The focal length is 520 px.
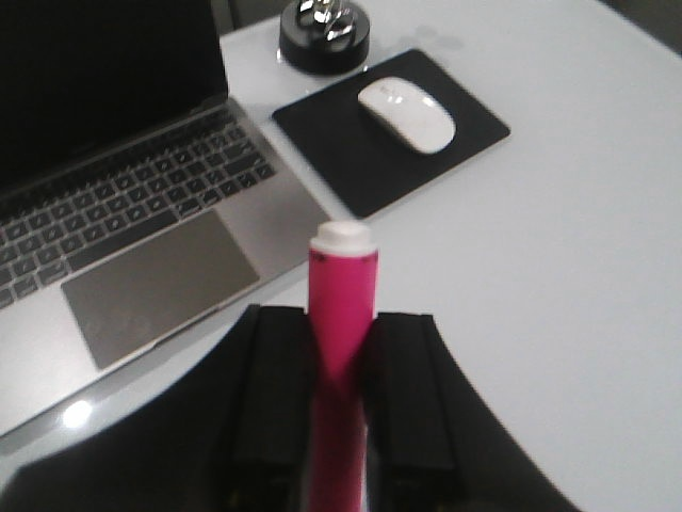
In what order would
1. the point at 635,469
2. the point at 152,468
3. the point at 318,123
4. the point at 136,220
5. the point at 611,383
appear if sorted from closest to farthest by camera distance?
the point at 152,468 → the point at 635,469 → the point at 611,383 → the point at 136,220 → the point at 318,123

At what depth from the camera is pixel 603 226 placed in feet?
1.666

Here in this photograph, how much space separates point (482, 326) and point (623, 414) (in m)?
0.121

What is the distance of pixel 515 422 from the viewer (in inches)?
15.61

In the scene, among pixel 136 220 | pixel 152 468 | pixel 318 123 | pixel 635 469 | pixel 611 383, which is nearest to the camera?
pixel 152 468

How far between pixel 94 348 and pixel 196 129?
0.770 ft

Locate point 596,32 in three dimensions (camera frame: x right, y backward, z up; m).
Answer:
(0.331, -0.686, 0.260)

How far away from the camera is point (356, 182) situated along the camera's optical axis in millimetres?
516

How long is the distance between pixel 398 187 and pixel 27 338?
340mm

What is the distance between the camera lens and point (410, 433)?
7.9cm

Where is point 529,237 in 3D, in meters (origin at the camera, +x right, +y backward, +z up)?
(0.176, -0.494, -0.005)

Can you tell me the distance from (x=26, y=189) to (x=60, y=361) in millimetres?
174

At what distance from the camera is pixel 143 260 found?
441mm

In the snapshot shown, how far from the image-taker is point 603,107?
60.7 centimetres

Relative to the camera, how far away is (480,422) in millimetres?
81

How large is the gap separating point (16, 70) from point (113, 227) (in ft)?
0.472

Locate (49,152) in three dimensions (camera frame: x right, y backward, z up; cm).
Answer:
(-26.6, -47.9, 7.3)

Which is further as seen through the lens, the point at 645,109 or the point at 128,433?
the point at 645,109

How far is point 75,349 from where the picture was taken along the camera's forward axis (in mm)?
396

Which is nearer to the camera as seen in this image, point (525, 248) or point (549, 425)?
point (549, 425)

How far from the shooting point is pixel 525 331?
0.439 m

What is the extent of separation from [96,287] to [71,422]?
104mm
